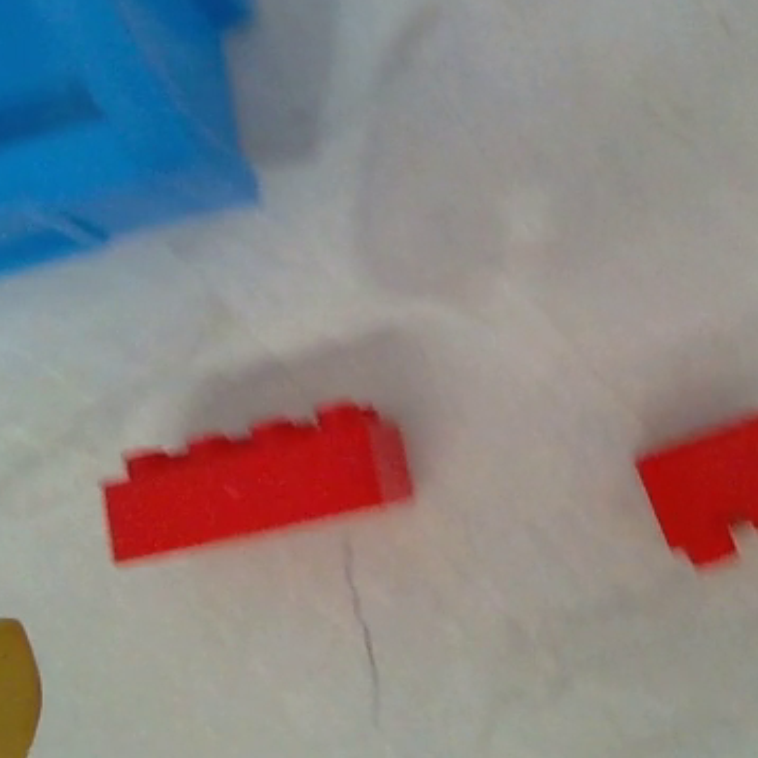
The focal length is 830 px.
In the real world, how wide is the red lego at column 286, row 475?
21 mm.

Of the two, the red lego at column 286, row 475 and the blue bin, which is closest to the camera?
The red lego.

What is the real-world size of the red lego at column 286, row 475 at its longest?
68 mm.

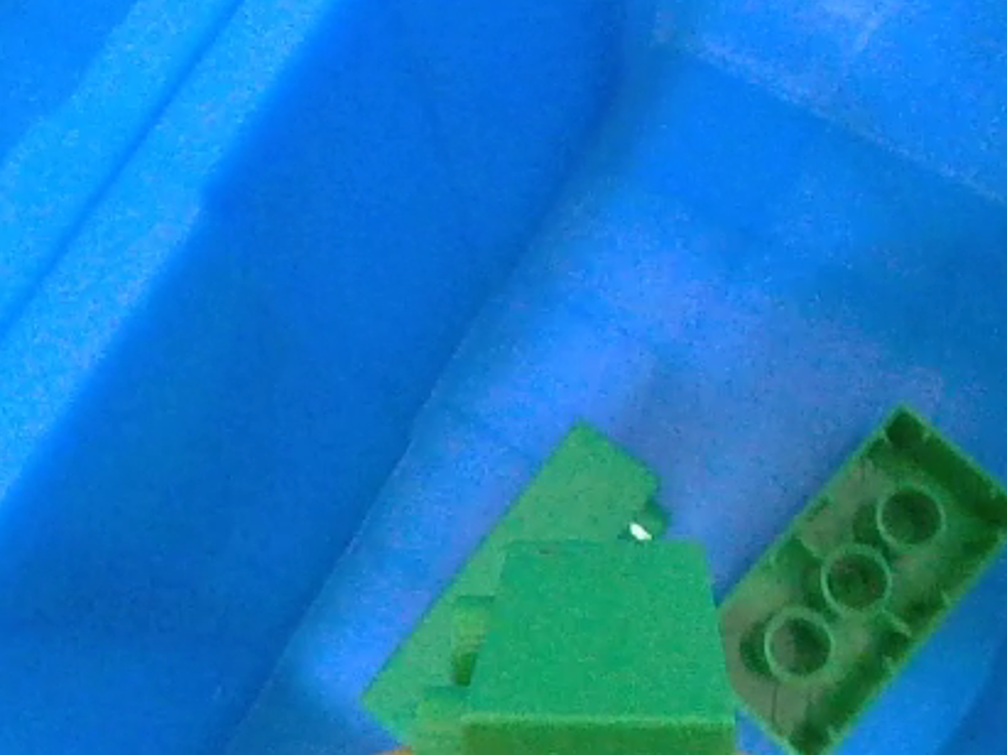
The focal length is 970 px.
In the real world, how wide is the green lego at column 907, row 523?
31 mm.

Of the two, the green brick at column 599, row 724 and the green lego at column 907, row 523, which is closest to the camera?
The green brick.

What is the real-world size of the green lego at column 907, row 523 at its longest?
64 mm.

